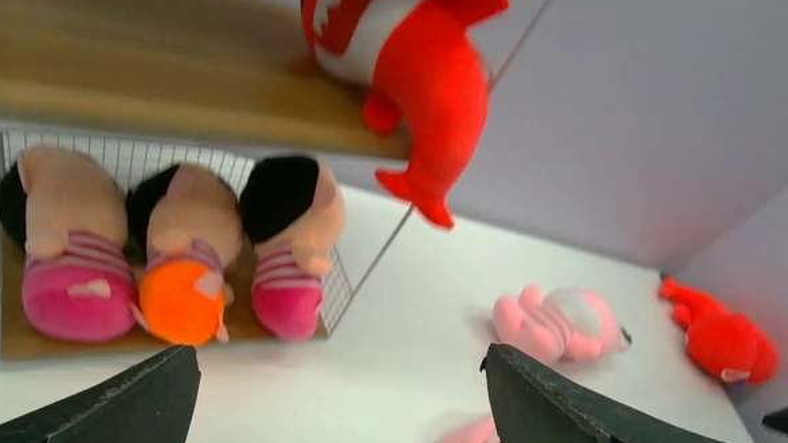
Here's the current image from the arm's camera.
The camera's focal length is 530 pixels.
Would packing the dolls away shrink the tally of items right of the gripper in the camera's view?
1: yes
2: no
2
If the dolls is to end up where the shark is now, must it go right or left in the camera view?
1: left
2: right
2
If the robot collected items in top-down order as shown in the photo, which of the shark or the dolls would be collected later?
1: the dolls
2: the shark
1
